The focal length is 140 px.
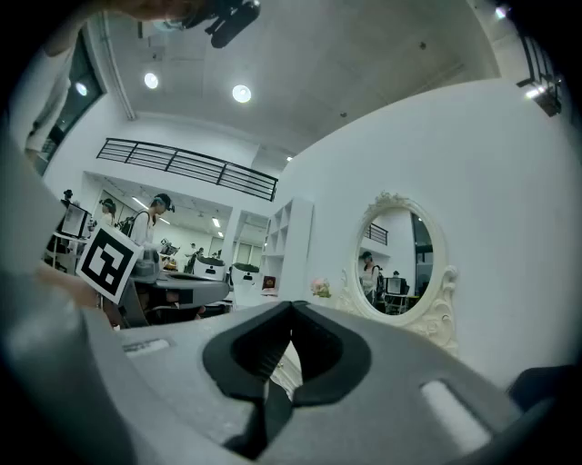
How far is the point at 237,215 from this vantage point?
10.319 ft

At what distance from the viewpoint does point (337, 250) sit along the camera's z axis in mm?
1034

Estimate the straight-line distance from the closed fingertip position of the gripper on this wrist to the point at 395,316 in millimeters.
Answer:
711

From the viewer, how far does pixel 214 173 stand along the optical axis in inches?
124.38

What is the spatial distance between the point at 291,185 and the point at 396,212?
209.2cm

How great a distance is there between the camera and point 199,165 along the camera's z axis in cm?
297.9

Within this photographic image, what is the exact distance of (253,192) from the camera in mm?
3562

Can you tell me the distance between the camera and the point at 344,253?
3.164ft

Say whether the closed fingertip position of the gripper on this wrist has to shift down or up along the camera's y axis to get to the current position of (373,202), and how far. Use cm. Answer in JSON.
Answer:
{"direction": "up", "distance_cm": 23.9}

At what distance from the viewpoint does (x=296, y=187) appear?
2243mm

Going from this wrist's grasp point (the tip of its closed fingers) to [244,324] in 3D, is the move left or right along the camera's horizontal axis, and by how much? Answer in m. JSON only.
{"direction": "left", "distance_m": 0.020}

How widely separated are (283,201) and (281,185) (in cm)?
74.4

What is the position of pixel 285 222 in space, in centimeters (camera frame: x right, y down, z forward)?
(-6.7, -10.2, 154.3)

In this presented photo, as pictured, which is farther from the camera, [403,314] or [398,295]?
[398,295]

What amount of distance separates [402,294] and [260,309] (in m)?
0.77

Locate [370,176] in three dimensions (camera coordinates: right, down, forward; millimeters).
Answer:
(587, -414, 900)

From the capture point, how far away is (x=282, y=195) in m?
2.87

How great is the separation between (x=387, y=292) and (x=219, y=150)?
189.44 inches

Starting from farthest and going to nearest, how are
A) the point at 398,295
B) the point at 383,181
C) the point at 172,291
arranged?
1. the point at 383,181
2. the point at 398,295
3. the point at 172,291

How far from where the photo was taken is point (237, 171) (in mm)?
3494

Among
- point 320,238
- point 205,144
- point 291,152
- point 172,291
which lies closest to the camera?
point 172,291

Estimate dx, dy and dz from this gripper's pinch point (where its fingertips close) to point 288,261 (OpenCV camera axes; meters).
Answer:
(-0.024, 0.229, 1.193)

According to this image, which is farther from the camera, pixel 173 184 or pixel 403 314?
pixel 173 184

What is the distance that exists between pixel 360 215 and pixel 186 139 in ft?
16.33

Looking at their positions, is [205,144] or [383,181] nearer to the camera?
[383,181]

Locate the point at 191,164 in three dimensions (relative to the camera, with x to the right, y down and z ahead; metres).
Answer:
(-2.557, -1.714, 2.819)
